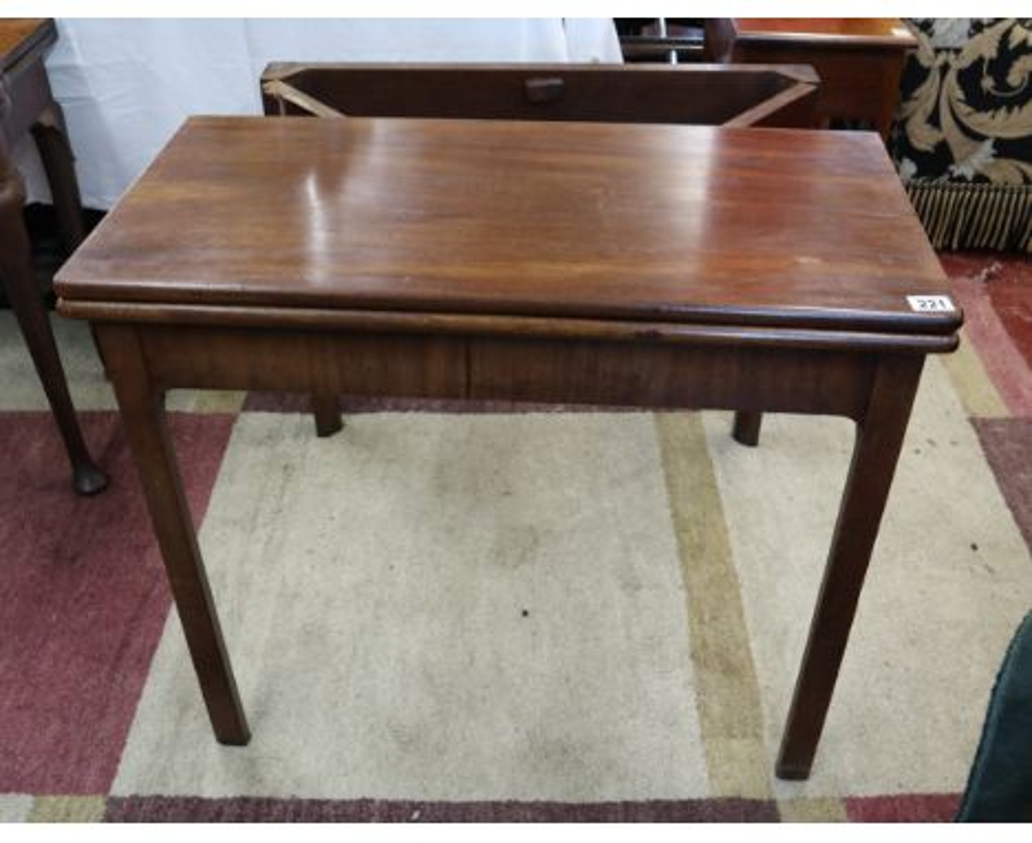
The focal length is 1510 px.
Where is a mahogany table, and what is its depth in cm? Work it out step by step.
Pixel: (521, 296)
Edges: (58, 283), (958, 316)
Span in pixels = √((958 − 58)² + (316 − 283)²) = 901 px
Physical span ≈ 93.7 cm
Depth = focal length × physical span / span in pixels = 1510 × 93.7 / 901 = 157.0 cm
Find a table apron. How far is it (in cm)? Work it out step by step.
Pixel: (508, 371)
Edges: (98, 332), (872, 378)
Span in pixels = √((872 − 98)² + (378 − 332)²) = 775 px
Physical span ≈ 80.0 cm
Depth = focal length × physical span / span in pixels = 1510 × 80.0 / 775 = 155.9 cm
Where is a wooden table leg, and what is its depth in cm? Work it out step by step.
Pixel: (847, 559)
Edges: (790, 775), (900, 360)
Span in pixels = √((900 − 790)² + (775 − 360)²) = 429 px
Physical span ≈ 47.4 cm
Depth = focal length × physical span / span in pixels = 1510 × 47.4 / 429 = 166.8 cm
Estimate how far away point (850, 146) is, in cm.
181.0
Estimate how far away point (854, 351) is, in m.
1.505
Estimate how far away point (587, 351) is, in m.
1.536
